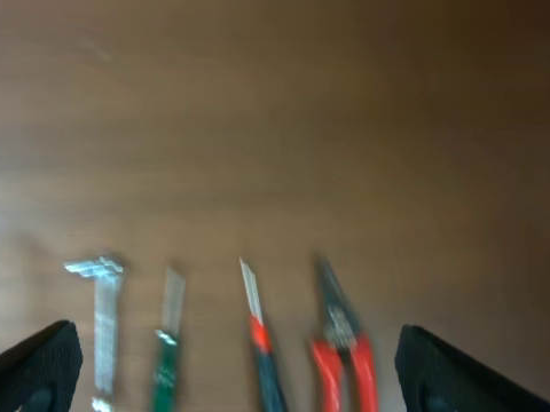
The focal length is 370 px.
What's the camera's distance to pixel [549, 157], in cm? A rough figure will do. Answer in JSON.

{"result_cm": 42}

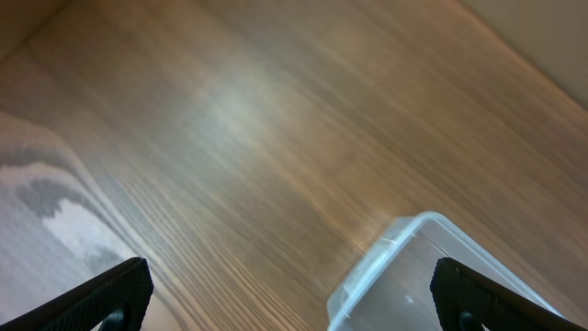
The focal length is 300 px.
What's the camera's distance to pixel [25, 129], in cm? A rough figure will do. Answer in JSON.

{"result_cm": 42}

